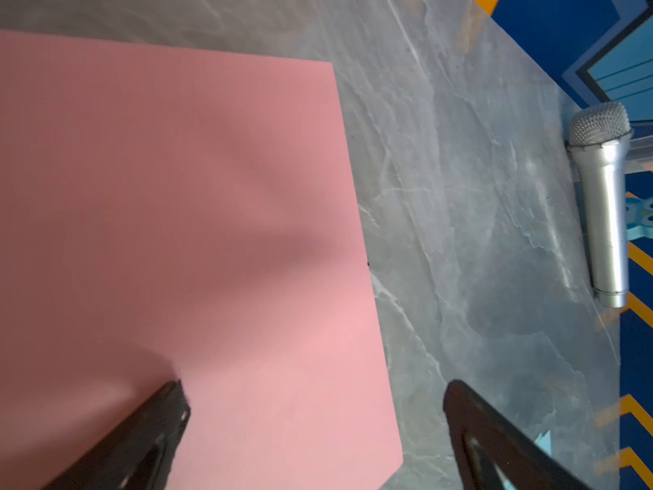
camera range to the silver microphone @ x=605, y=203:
32.0 cm
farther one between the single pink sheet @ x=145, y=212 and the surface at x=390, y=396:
The surface at x=390, y=396
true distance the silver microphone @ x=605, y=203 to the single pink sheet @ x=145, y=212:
44.0 cm
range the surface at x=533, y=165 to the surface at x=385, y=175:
20.5 cm
